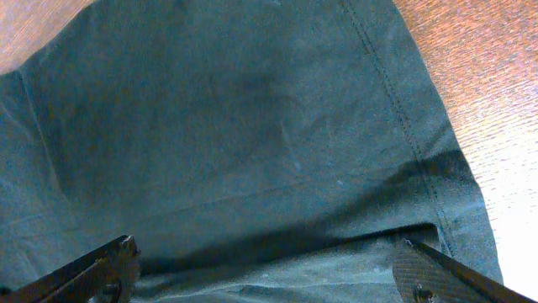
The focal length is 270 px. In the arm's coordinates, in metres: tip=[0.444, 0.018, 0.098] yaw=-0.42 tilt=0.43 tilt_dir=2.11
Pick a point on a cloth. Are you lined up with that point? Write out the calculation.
Cloth: at (227, 129)
Where the gripper would land: (320, 174)
Gap right in the picture ≈ -0.073 m
Gap up in the picture ≈ 0.029 m
Picture right, in the arm's axes = (cos(yaw), sin(yaw)) = (cos(-0.42), sin(-0.42)) = (0.913, -0.408)
Picture up, in the arm's axes = (-sin(yaw), cos(yaw)) = (0.408, 0.913)
Move = gap right × picture right + gap up × picture up = -0.073 × (0.913, -0.408) + 0.029 × (0.408, 0.913) = (-0.055, 0.056) m
New position = tip + move = (0.444, 0.018) + (-0.055, 0.056) = (0.389, 0.074) m
Length of the move = √((-0.055)² + 0.056²) = 0.078 m
Lined up (within 0.02 m)? 0.078 ≥ 0.02, so no
